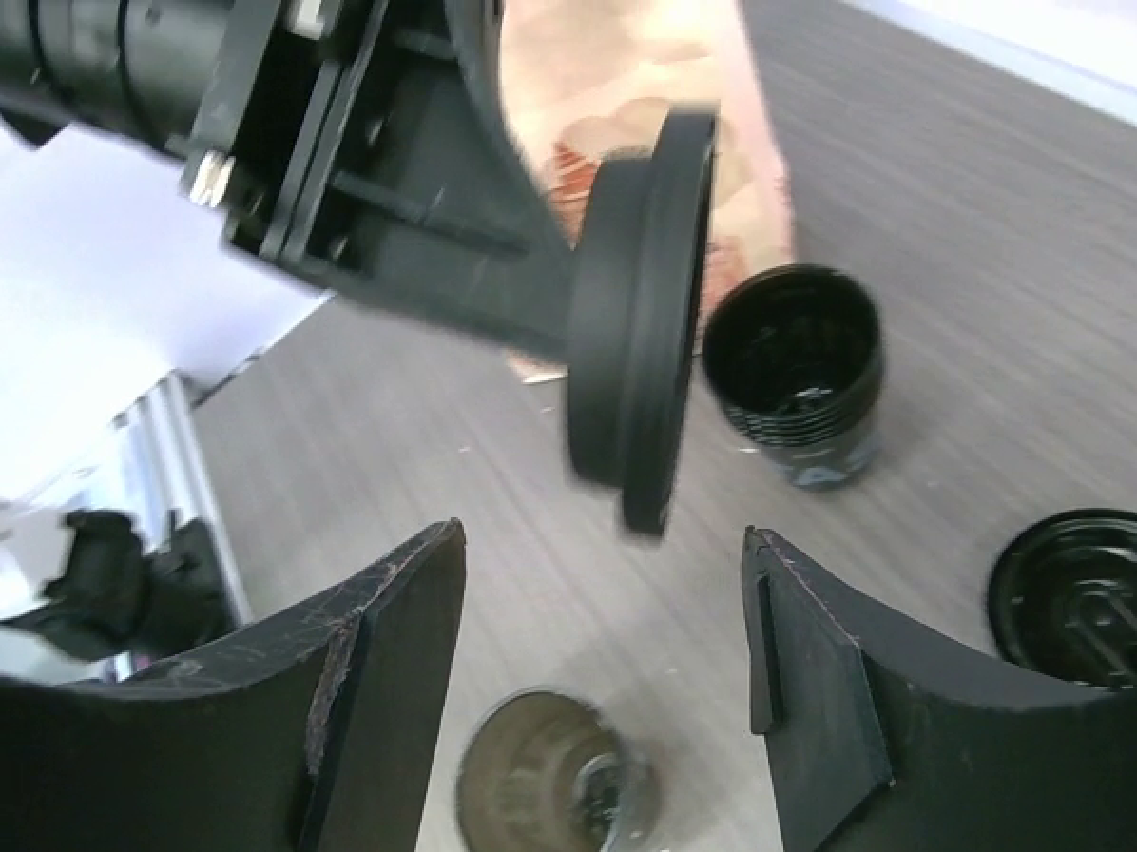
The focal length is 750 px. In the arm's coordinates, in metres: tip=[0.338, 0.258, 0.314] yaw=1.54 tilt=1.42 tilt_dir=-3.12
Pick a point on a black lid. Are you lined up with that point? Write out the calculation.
Black lid: pixel (1099, 594)
Spot straight below the gripper: (807, 759)
Error right in the picture ≈ 0.140 m
Error up in the picture ≈ 0.048 m
Picture right, in the arm's axes = (cos(yaw), sin(yaw)) = (cos(1.54), sin(1.54)) = (0.031, 1.000)
Picture up, in the arm's axes = (-sin(yaw), cos(yaw)) = (-1.000, 0.031)
Move = error right × picture right + error up × picture up = 0.140 × (0.031, 1.000) + 0.048 × (-1.000, 0.031) = (-0.044, 0.141) m
New position = tip + move = (0.338, 0.258) + (-0.044, 0.141) = (0.294, 0.399) m
Length of the move = √((-0.044)² + 0.141²) = 0.148 m
Lined up (within 0.02 m)? 0.148 ≥ 0.02, so no
